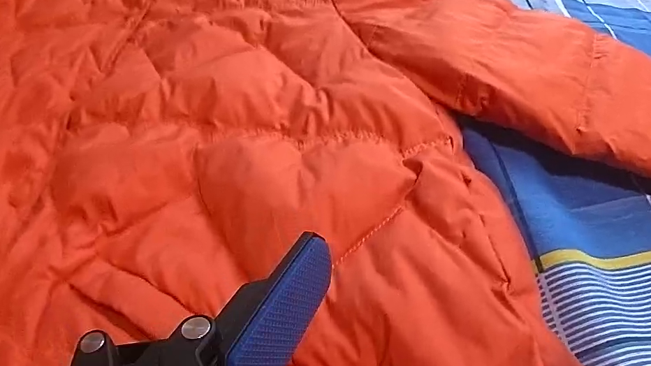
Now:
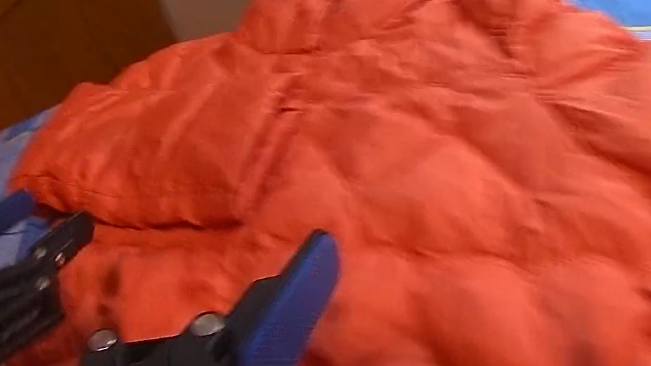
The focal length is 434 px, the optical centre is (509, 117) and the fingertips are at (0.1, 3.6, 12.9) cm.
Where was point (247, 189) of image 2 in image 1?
[77, 78]
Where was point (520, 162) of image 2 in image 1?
[314, 62]
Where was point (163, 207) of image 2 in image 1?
[3, 94]
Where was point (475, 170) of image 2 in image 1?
[273, 66]
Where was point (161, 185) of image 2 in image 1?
[4, 77]
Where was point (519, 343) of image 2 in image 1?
[280, 193]
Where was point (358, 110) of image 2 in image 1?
[186, 22]
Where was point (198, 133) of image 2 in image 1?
[46, 37]
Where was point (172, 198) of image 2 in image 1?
[12, 87]
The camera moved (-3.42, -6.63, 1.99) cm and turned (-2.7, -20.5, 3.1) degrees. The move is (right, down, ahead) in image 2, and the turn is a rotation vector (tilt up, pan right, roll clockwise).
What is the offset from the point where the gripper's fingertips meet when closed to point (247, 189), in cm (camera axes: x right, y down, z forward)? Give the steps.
Same point in image 1: (77, 78)
Lens distortion: too large to triangulate
Estimated depth ≈ 23.7 cm
Right of the camera ≈ -16.7 cm
Down from the camera ≈ 4.6 cm
Offset = (right, down, depth) − fingertips = (-16.7, 4.6, 23.7) − (0.1, 3.6, 12.9) = (-16.8, 1.0, 10.8) cm
Would the fingertips close on that exact spot? no
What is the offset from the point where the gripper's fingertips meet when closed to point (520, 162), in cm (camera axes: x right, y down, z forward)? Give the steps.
Same point in image 1: (314, 62)
Lens distortion: large, but it has little effect on this depth
Corrected for the turn = (314, 62) rotated by (2.7, 20.5, -3.1) degrees = (477, 52)
Disparity in y = 52 − 162 = -110 px
Pixels from centre = 52 − 117 = -65 px
Depth = (focal length × move down − pixels from centre × move ahead) ÷ disparity = (434 × (-6.63) − (-65) × 1.99) ÷ (-110) = (-2877.42 − (-129.35)) ÷ (-110) = -2748.07 ÷ (-110) = 25.0 cm
Right of the camera = (x − centre x) × depth ÷ focal length = (520 − 509) × 25.0 ÷ 434 = 0.6 cm
Down from the camera = (y − centre y) × depth ÷ focal length = (162 − 117) × 25.0 ÷ 434 = 2.6 cm
Offset = (right, down, depth) − fingertips = (0.6, 2.6, 25.0) − (0.1, 3.6, 12.9) = (0.5, -1.0, 12.1) cm
Would the fingertips close on that exact spot? no
